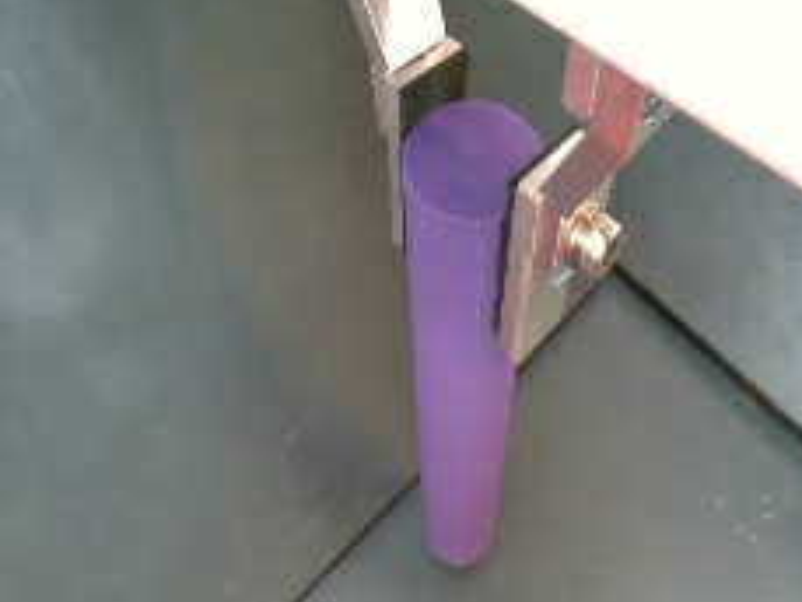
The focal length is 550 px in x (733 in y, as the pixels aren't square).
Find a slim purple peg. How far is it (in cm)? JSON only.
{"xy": [464, 159], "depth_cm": 13.8}
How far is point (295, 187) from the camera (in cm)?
23.9
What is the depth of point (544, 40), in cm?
29.8
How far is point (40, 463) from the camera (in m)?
0.20
